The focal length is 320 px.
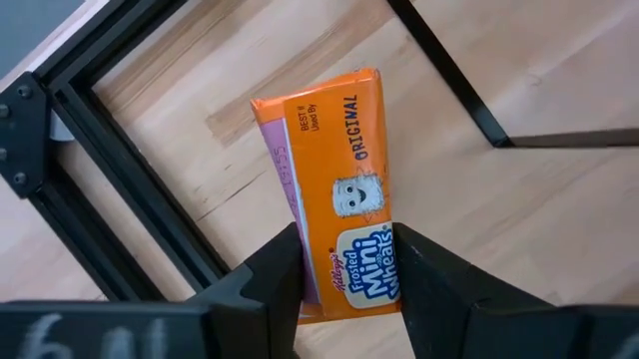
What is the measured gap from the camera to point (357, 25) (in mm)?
209

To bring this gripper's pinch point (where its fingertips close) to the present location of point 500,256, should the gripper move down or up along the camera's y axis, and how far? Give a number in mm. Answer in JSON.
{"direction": "down", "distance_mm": 32}

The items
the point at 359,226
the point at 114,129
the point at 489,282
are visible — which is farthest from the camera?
the point at 114,129

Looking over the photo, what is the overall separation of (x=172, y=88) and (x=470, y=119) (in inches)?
7.97

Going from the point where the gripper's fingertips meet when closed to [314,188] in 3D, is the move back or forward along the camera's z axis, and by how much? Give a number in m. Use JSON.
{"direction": "back", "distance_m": 0.022}

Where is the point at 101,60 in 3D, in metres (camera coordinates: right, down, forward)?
(-0.151, -0.084, 0.219)

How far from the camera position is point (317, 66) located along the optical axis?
0.214 meters

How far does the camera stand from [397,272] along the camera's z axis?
9.2 cm

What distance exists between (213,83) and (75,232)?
0.468 ft

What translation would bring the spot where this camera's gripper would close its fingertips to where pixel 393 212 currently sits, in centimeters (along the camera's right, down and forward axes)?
(3.9, 0.2, 11.1)

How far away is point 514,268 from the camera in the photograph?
0.218 m

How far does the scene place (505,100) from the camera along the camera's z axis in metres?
0.207

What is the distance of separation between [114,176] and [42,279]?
108 millimetres

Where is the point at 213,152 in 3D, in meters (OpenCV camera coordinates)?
(-0.076, -0.021, 0.225)

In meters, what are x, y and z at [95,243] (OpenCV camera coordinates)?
(-0.158, 0.043, 0.223)

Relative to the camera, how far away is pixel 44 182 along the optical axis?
0.721ft

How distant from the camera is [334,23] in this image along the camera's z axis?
21.0 centimetres

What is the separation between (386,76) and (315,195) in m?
0.150

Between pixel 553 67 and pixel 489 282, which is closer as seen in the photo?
pixel 489 282

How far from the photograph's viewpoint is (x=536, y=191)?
212mm

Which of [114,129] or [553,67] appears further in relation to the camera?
[114,129]

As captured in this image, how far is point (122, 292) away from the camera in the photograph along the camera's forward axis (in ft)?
0.738

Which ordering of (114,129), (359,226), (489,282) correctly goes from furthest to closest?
(114,129) > (359,226) > (489,282)

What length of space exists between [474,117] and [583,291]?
0.140 metres

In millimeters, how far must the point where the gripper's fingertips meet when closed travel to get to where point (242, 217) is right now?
137

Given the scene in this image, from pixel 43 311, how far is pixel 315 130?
65 mm

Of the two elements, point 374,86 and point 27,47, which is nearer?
point 374,86
